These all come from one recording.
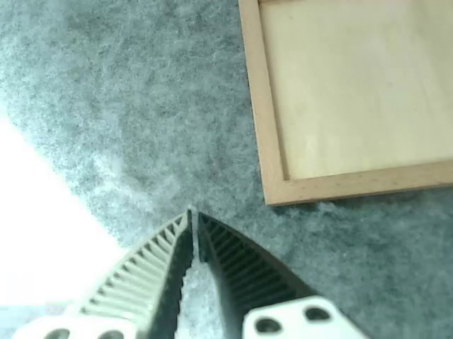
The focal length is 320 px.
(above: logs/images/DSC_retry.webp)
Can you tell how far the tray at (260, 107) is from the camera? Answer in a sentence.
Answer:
It's 15.2 cm away.
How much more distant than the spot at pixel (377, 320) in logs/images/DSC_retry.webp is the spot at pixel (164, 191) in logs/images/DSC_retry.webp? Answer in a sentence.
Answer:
It's 2.6 cm deeper.
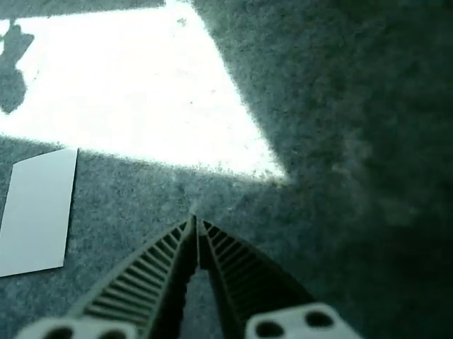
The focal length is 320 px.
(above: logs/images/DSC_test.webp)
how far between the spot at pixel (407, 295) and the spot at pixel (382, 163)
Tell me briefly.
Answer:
Best guess: 5.9 cm.
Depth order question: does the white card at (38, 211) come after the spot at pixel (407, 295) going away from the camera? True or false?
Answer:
true
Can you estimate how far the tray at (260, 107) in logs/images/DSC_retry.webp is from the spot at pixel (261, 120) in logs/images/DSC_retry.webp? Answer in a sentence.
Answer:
It comes to 0.7 cm.
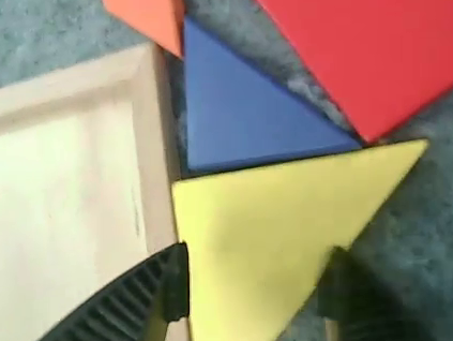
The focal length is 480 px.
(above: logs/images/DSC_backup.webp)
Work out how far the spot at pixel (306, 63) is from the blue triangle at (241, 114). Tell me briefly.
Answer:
Looks like 2.2 cm.
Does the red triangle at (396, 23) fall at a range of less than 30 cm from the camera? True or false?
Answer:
true
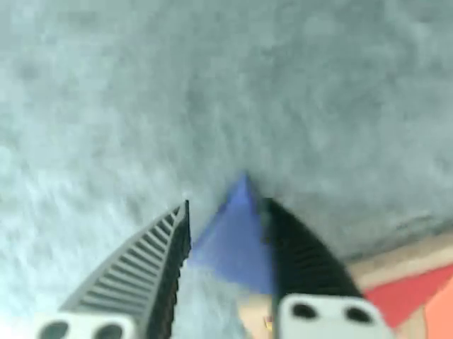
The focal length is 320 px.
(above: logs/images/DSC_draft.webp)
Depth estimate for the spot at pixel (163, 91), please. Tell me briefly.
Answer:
About 11.3 cm.
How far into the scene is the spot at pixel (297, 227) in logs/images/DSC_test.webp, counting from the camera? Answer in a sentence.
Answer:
That's 15.7 cm.
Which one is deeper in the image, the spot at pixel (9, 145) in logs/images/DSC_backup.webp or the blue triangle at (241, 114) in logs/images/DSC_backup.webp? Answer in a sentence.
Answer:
It's the spot at pixel (9, 145) in logs/images/DSC_backup.webp.
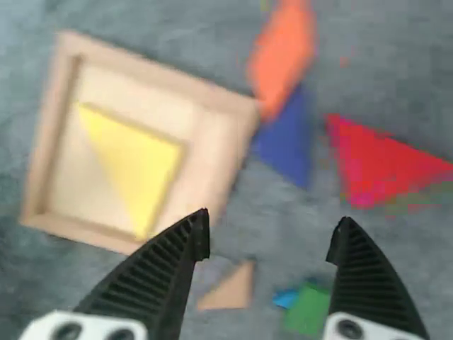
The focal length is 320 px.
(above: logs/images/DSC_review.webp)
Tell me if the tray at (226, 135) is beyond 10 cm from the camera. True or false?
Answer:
true
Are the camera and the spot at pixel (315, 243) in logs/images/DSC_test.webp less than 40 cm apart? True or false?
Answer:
true
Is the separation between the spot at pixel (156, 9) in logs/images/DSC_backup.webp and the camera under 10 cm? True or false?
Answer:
false
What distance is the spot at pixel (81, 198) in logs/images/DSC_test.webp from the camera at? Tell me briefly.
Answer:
Roughly 21.5 cm.
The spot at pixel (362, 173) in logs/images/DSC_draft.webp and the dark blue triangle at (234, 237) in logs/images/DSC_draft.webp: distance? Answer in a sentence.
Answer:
It comes to 5.9 cm.
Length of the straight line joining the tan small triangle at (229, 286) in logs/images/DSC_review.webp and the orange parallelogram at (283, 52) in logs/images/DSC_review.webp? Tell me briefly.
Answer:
Approximately 15.8 cm.
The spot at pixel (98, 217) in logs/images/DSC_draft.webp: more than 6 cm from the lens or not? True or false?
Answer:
true
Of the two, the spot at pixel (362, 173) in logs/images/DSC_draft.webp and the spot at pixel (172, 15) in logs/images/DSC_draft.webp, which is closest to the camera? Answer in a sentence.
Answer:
The nearer one is the spot at pixel (172, 15) in logs/images/DSC_draft.webp.
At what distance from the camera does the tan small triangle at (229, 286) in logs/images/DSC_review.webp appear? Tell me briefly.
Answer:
About 22.5 cm from the camera.
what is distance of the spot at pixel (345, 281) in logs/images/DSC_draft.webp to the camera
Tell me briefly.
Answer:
Around 8.6 cm.
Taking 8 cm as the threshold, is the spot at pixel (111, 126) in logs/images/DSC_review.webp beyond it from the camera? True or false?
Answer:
true
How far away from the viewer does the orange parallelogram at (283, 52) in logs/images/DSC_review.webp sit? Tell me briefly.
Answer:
Looks like 18.4 cm.
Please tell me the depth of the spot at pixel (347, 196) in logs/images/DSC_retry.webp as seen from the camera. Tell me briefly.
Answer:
Estimated at 13.8 cm.
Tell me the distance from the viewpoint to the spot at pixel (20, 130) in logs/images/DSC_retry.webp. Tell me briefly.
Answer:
17.9 cm, roughly.
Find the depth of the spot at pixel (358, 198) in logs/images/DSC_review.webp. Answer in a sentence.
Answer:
It's roughly 21.0 cm from the lens.
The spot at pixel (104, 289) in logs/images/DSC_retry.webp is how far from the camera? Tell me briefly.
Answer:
Looks like 8.5 cm.
